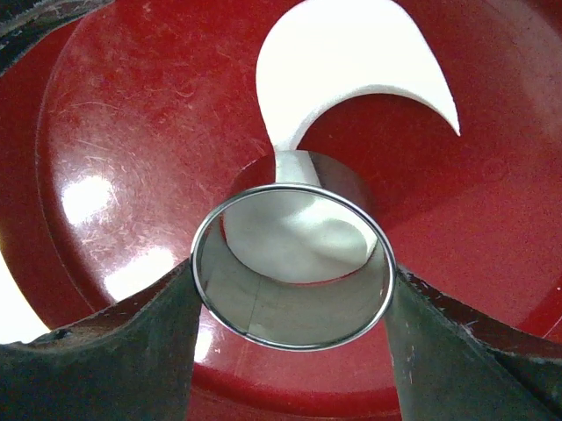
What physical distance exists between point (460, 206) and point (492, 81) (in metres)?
0.056

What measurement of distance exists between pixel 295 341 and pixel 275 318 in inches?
0.51

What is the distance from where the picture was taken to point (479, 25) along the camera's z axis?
0.442 ft

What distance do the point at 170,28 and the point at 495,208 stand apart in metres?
0.160

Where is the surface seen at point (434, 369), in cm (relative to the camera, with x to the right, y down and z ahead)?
(3.0, 3.1, 7.2)

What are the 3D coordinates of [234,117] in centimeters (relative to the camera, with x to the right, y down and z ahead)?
(-2.0, -4.0, 16.5)

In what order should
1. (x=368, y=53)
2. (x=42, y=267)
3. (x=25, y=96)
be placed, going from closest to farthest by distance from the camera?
(x=368, y=53) < (x=25, y=96) < (x=42, y=267)

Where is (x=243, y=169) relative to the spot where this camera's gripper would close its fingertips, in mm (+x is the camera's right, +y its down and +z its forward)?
(-21, -36, 24)

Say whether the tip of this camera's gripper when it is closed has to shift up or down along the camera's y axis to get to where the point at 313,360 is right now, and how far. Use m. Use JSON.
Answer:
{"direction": "down", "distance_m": 0.076}

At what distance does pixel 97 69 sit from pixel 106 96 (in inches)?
0.44

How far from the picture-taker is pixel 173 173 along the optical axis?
0.604ft

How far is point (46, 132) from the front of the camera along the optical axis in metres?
0.181

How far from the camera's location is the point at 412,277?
110 mm

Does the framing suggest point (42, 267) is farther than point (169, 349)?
Yes

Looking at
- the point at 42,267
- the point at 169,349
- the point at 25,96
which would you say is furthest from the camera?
the point at 42,267

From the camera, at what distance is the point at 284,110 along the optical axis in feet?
0.525

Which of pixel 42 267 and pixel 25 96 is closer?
pixel 25 96

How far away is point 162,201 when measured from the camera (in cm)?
19.3

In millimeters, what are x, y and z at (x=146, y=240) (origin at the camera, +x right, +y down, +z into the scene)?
(-74, 17, 208)

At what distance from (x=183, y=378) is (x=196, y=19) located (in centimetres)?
12.7

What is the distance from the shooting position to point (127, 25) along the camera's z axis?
152 mm

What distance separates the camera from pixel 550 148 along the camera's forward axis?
0.501ft

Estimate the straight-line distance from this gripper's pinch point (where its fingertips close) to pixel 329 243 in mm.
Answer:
16

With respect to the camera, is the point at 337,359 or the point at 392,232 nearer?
the point at 392,232

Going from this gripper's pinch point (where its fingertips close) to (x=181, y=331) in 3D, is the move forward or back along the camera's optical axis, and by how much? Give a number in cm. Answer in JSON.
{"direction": "back", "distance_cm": 5.6}

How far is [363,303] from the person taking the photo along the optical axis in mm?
136

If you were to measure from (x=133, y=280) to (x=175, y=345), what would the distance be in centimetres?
15.0
